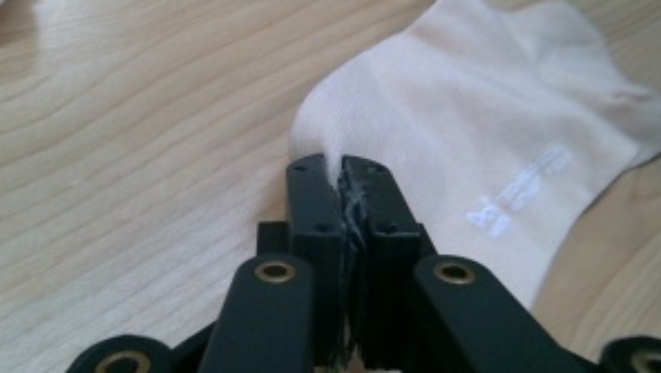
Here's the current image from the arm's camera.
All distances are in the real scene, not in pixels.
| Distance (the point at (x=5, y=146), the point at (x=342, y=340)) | 4 inches |
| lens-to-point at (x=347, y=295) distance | 3 inches |
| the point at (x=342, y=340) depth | 3 inches |
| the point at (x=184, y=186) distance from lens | 5 inches |
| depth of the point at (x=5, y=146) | 4 inches |
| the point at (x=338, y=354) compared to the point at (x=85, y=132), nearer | The point at (x=338, y=354) |
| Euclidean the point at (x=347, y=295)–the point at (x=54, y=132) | 3 inches |
